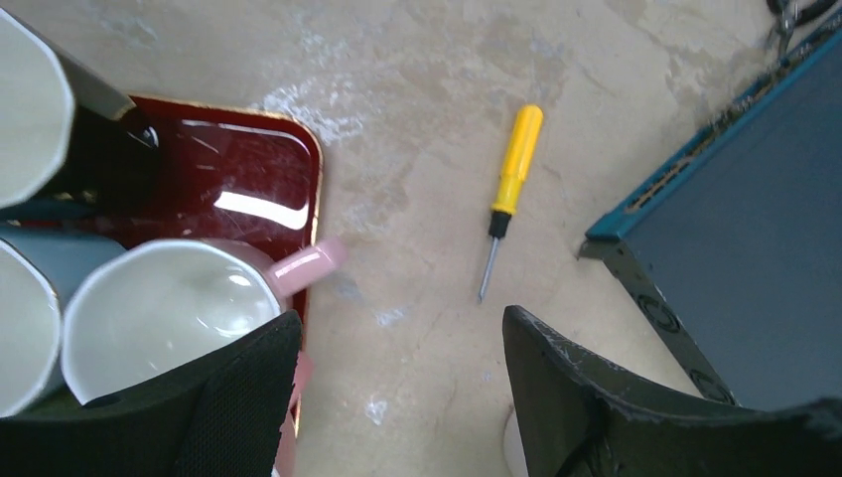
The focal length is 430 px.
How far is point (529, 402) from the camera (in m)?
0.11
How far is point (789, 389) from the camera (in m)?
0.32
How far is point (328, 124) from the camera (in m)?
0.29
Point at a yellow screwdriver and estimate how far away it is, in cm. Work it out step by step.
Pixel: (530, 116)
Edge pixels: (478, 298), (533, 106)
Size in pixels = sqrt((533 - 478)^2 + (298 - 106)^2) = 200 px
True size: about 14.4 cm
Depth = focal length * true size / size in pixels = 430 * 14.4 / 200 = 31.0 cm
